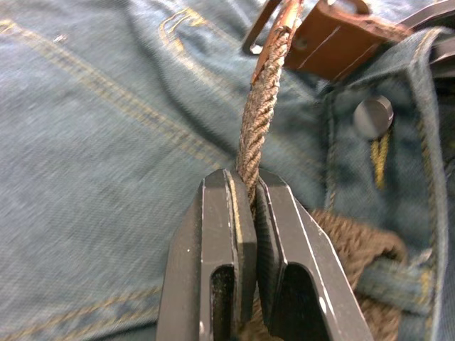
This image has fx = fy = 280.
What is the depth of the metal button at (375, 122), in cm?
11.9
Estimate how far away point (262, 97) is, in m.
0.08
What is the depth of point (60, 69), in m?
0.16
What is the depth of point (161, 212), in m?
0.13
